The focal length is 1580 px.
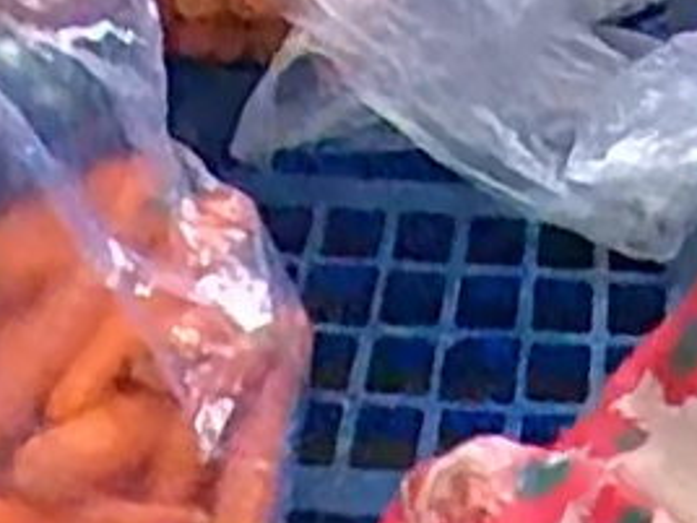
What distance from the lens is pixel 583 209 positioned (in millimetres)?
932

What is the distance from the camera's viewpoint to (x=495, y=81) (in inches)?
37.90

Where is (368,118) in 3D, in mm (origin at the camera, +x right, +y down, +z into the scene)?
(12, -85, 945)

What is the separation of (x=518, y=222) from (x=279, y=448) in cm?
23.0

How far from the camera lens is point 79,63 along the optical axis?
70.3 centimetres

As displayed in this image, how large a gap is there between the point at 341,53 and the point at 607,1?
20.3cm

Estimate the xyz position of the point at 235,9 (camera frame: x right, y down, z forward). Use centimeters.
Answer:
(-6.7, -15.1, 95.7)

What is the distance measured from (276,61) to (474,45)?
119 millimetres

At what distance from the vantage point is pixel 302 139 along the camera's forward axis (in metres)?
0.977

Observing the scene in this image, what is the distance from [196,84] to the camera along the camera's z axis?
3.395ft

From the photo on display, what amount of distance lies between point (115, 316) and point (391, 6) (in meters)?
0.302

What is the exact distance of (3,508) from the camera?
747mm

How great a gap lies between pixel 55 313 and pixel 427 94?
313 millimetres

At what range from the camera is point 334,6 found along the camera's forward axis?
913 mm

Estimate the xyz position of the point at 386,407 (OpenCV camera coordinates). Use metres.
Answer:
(0.022, 0.079, 0.884)

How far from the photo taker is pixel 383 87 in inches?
36.66

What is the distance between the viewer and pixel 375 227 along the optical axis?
94.0 centimetres
